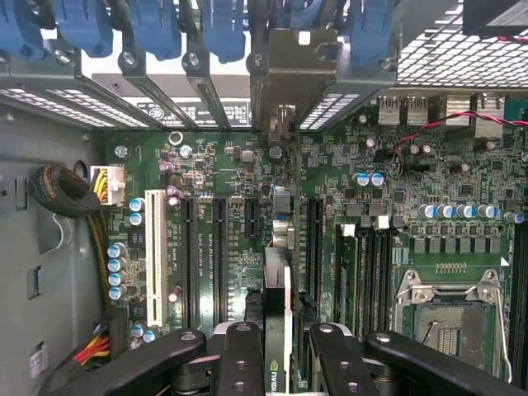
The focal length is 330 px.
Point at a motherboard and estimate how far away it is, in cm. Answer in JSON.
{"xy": [398, 241], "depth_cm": 21.8}
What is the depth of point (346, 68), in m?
0.103
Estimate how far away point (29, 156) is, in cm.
15.0
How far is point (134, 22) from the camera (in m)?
0.086
